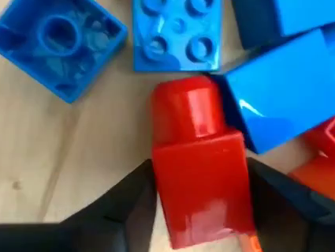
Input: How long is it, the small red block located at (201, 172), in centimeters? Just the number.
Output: 5.7
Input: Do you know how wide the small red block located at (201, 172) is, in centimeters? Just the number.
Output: 3.1
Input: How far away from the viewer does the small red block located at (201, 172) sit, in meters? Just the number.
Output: 0.085
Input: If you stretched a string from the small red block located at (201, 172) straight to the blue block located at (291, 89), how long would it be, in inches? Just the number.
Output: 1.7
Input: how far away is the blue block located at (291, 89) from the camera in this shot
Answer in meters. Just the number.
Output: 0.092
